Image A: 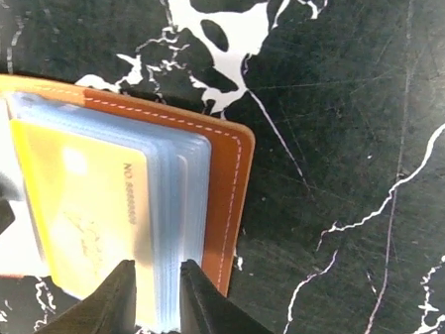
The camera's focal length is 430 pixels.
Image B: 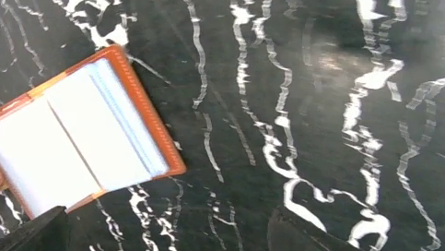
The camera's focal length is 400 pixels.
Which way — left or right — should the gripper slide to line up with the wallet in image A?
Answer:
Left
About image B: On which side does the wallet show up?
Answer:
Left
